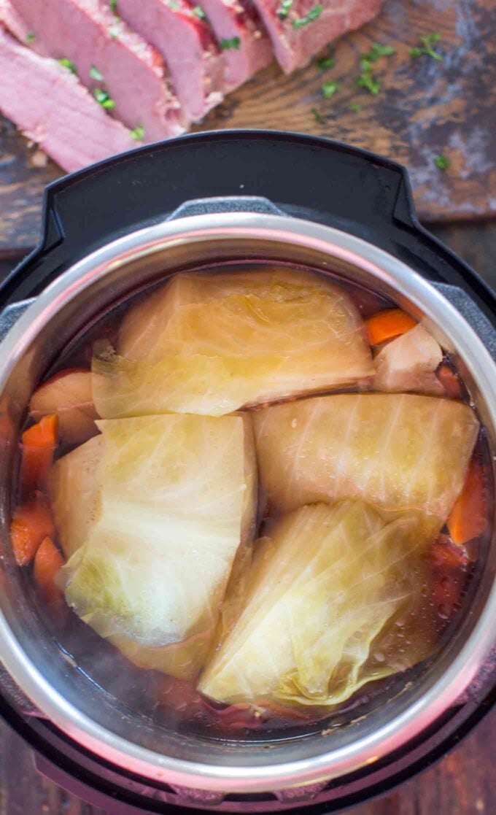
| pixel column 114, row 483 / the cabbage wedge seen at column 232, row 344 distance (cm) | 7.9 |
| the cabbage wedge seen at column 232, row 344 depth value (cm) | 49.4 |
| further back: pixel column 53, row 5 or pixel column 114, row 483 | pixel column 53, row 5 |
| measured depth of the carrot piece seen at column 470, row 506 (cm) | 50.2 |
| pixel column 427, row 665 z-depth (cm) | 49.8 |
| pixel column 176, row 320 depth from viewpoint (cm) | 49.5 |
